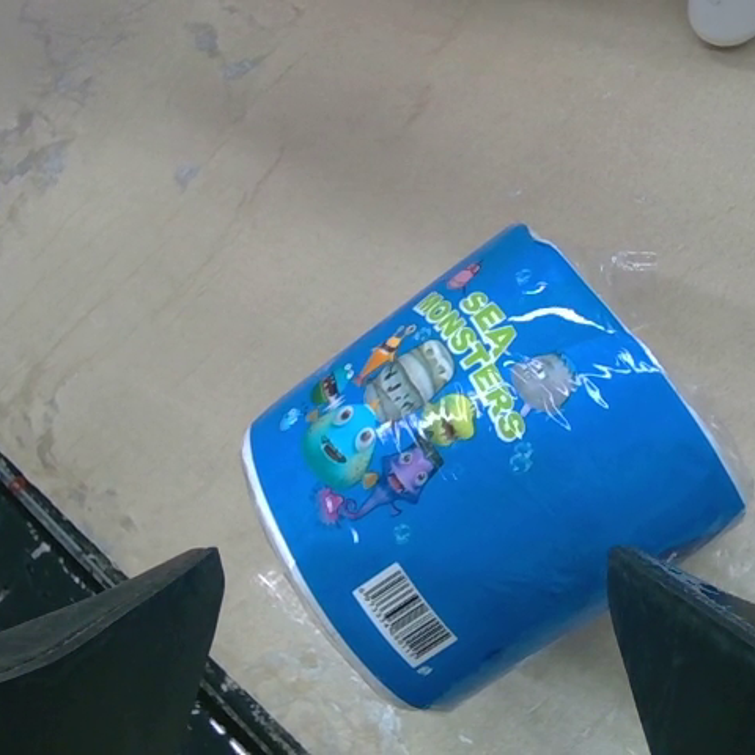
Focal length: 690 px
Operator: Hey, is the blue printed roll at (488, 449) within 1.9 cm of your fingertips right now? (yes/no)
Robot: no
